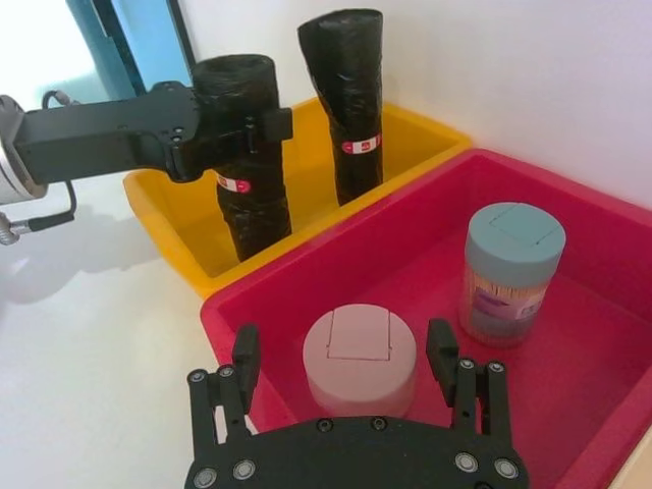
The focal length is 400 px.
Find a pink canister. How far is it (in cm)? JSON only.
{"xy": [359, 368], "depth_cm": 16.6}
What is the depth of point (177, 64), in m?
0.922
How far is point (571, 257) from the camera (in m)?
0.273
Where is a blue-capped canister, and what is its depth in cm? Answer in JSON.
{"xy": [511, 270], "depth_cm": 20.3}
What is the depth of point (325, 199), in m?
0.400
